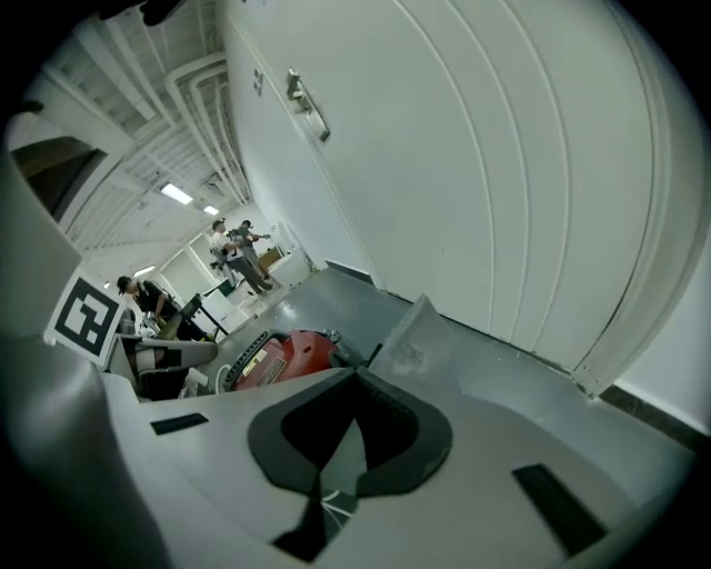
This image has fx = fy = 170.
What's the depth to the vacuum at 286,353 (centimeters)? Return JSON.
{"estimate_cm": 24.5}
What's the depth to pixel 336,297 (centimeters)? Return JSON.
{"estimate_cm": 120.9}
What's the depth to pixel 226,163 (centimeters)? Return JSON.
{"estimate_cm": 211.5}
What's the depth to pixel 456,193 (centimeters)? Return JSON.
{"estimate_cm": 32.6}
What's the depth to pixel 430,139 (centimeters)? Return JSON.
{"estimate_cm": 28.0}
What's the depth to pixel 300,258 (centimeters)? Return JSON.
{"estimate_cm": 257.7}
